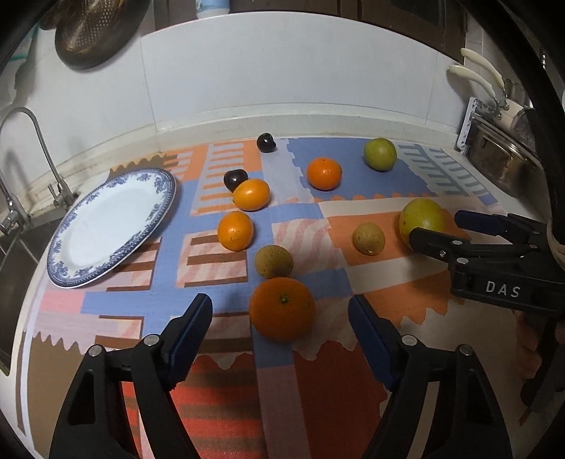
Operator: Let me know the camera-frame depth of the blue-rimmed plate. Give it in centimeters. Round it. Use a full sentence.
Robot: Relative to the camera, the blue-rimmed plate sits at a depth of 22cm.
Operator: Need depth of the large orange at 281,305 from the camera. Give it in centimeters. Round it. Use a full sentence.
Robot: The depth of the large orange at 281,305 is 12cm.
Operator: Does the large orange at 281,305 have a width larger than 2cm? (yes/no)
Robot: Yes.
